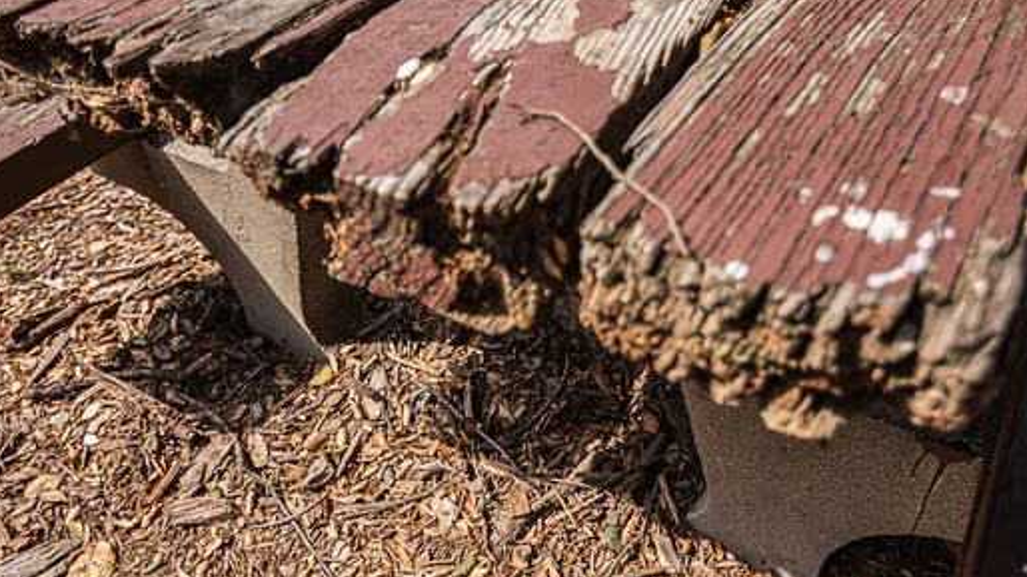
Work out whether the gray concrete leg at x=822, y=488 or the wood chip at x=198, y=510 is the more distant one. wood chip
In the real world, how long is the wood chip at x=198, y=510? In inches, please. 2
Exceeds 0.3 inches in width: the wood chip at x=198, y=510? Yes.
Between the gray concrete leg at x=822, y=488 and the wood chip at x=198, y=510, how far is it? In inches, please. 18
